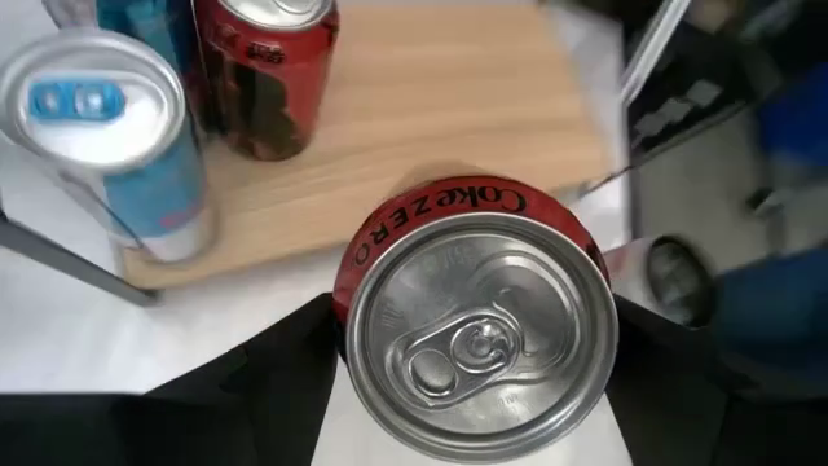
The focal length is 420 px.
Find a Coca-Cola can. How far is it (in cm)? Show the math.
Pixel: (475, 304)
Edges: (346, 351), (607, 286)
Apparent size = sqrt((607 - 346)^2 + (351 - 286)^2) = 269 px
Real size ≈ 5.3 cm
Depth = focal length * real size / apparent size = 420 * 5.3 / 269 = 8.3 cm
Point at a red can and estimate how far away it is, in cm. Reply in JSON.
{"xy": [268, 38], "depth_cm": 17.7}
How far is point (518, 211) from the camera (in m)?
0.08
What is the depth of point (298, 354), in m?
0.08
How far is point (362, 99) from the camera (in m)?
0.32
